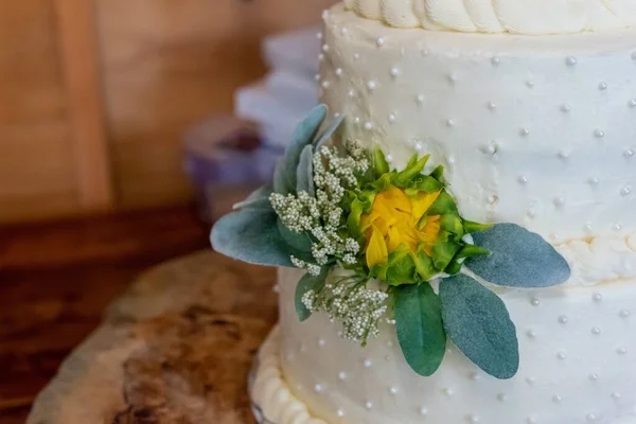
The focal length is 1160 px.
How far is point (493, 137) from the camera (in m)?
0.657
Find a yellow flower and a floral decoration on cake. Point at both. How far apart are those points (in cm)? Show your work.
Yellow flower: at (399, 224), depth: about 66.0 cm
Floral decoration on cake: at (389, 251), depth: about 66.0 cm
Offset across the image: about 1.7 cm
Depth offset = 66.0 - 66.0 = 0.0 cm
Total distance = sqrt(offset across the image^2 + depth offset^2) = sqrt(1.7^2 + 0.0^2) = 1.7 cm
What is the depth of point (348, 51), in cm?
70.5
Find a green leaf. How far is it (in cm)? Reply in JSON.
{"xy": [479, 325], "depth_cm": 65.5}
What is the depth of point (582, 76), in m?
0.641
